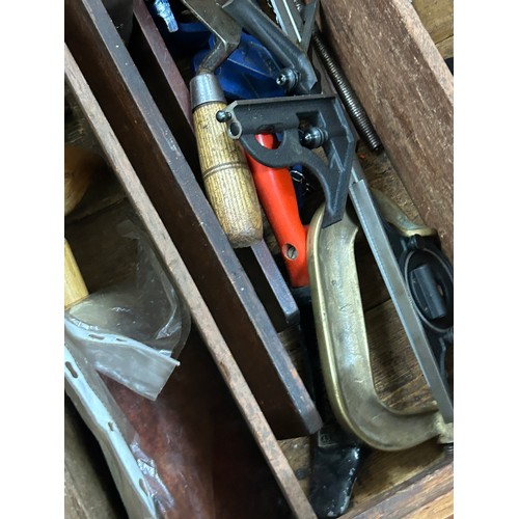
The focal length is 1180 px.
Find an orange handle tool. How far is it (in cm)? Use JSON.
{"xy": [281, 213], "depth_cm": 91.0}
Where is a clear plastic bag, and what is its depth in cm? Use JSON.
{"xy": [133, 324], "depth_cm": 88.3}
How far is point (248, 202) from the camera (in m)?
0.87
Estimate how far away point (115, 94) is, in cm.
88.8
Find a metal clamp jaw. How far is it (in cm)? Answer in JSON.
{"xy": [355, 348], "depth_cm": 91.1}
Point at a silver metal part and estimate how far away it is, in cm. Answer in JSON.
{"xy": [397, 288], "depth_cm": 89.1}
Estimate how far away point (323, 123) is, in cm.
89.0
